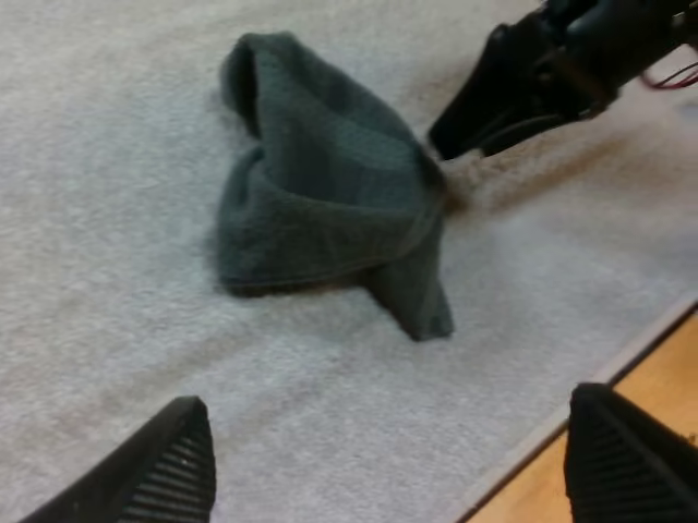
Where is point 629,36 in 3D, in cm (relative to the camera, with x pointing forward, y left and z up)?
(32.8, -13.1, 11.6)

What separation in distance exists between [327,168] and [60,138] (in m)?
0.165

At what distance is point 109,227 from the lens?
379 mm

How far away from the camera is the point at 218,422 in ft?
1.085

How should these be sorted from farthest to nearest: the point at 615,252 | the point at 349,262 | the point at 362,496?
the point at 615,252
the point at 349,262
the point at 362,496

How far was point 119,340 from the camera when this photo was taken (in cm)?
34.3

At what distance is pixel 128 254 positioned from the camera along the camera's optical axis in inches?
14.63

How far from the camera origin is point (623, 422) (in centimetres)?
8.6

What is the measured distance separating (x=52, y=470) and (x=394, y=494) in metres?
0.159

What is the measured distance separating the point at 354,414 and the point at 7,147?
256mm

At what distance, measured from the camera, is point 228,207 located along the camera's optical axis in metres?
0.390

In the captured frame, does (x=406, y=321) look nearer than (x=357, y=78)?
Yes

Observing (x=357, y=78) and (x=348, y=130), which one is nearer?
(x=348, y=130)

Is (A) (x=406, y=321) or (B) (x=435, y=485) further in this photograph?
(A) (x=406, y=321)

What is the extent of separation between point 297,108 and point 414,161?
7.8 cm

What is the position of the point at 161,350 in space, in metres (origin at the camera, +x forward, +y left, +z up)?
(0.345, 0.104, -0.040)

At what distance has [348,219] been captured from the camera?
1.166ft

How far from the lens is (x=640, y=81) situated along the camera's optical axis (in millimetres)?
584

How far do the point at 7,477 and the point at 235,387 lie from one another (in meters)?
0.108

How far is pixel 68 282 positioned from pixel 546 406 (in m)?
0.271

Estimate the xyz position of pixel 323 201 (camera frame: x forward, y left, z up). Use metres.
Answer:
(0.381, 0.023, 0.042)

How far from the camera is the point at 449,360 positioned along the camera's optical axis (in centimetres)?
38.2

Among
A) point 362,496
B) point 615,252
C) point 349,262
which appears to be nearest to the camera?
point 362,496
